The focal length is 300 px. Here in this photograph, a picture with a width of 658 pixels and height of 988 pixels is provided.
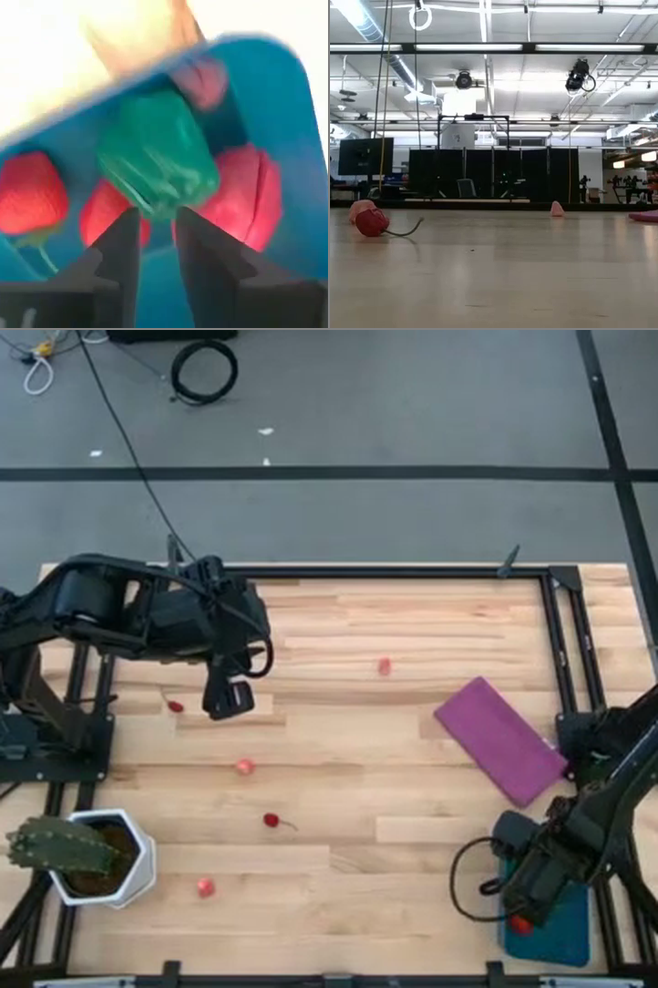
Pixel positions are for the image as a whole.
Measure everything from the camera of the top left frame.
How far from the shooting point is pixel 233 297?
63mm

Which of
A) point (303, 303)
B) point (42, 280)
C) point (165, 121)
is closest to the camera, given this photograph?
point (303, 303)

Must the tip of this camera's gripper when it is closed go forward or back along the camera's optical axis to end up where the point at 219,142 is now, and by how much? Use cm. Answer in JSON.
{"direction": "forward", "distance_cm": 5.1}

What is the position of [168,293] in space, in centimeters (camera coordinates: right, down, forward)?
(0.2, 9.3, 21.5)

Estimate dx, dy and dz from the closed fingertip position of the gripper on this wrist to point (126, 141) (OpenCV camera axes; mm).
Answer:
(-15, -29, 15)

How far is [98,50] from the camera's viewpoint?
0.458 feet

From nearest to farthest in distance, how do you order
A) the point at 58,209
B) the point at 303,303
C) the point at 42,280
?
the point at 303,303
the point at 58,209
the point at 42,280

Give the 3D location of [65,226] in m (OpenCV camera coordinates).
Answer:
(-0.065, 0.041, 0.188)

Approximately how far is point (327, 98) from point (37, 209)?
0.154 meters

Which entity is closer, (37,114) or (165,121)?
(165,121)

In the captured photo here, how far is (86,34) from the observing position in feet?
0.446

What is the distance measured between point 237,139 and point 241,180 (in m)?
0.030

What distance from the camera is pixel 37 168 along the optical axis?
0.148 m

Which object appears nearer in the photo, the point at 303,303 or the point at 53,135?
the point at 303,303

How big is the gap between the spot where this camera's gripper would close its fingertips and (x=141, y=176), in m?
0.021

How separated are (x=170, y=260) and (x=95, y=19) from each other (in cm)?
15.9

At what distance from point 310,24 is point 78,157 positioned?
0.130 meters

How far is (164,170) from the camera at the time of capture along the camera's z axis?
0.395 ft

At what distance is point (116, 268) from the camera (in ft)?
0.203

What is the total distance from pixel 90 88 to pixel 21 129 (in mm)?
47

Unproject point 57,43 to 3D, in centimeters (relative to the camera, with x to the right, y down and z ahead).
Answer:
(-5.2, -5.8, 13.7)

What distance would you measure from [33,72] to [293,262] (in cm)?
18.3

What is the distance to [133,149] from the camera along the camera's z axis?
0.123 metres

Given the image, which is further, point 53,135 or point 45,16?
point 53,135

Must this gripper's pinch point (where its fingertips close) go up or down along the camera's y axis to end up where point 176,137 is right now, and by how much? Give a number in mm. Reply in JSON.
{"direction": "up", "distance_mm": 30}

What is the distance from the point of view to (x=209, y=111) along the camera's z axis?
0.150 meters

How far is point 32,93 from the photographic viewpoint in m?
0.148
